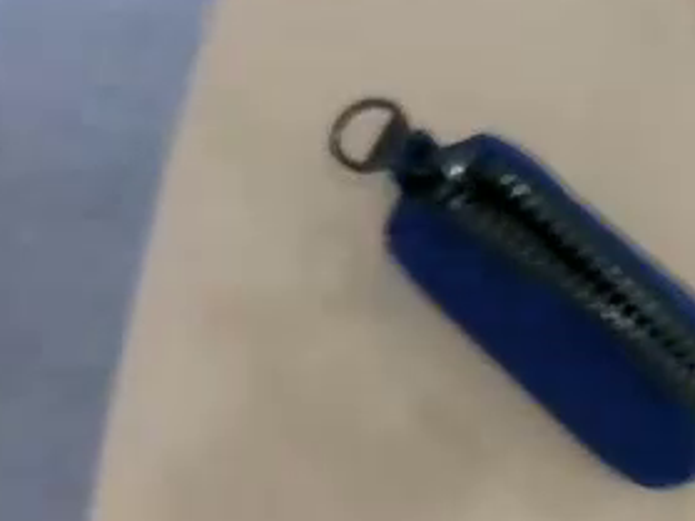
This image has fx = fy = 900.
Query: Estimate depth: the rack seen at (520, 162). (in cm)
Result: Can't see any rack.
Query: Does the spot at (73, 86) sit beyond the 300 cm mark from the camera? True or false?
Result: False.
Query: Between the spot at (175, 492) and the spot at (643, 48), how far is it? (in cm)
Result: 37.8 cm.
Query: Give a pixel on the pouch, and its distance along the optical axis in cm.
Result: (574, 312), 40.6 cm
